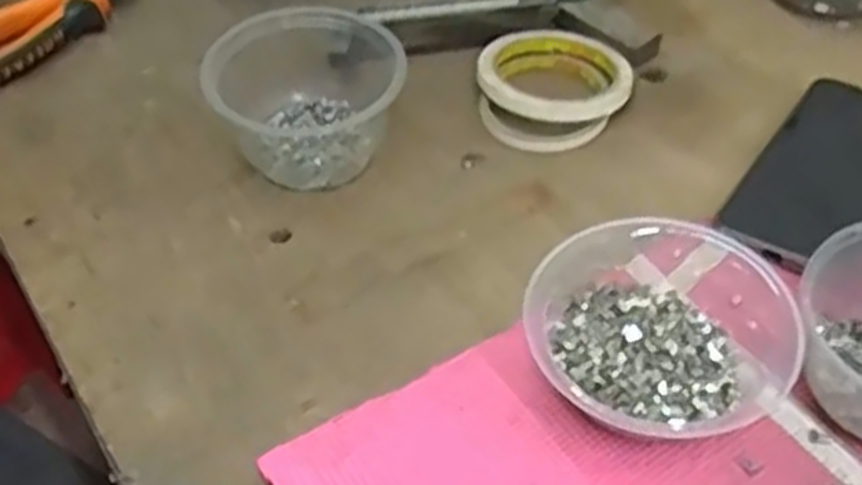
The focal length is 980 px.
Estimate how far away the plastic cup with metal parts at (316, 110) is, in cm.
59.4
